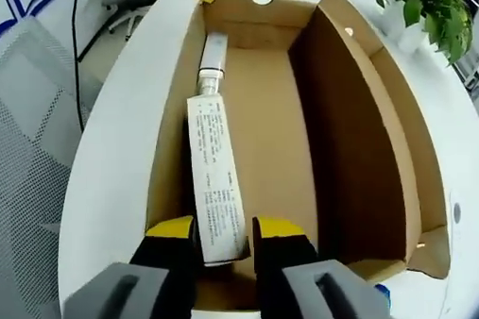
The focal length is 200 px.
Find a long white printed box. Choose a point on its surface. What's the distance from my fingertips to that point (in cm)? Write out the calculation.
Where the fingertips would meet: at (241, 211), depth ≈ 12.8 cm
Long white printed box: at (220, 218), depth ≈ 10.8 cm
Forward = object depth − fingertip depth = 10.8 − 12.8 = -2.0 cm
Right of the fingertips ≈ -1.4 cm
Down from the fingertips ≈ -0.4 cm
Distance = √(forward² + right² + down²) = √((-2.0)² + (-1.4)² + (-0.4)²) = 2.5 cm
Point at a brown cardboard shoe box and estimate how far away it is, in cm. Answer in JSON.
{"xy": [333, 147], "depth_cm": 17.5}
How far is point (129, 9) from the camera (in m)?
1.630
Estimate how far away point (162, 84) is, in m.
0.244
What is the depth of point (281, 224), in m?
0.097
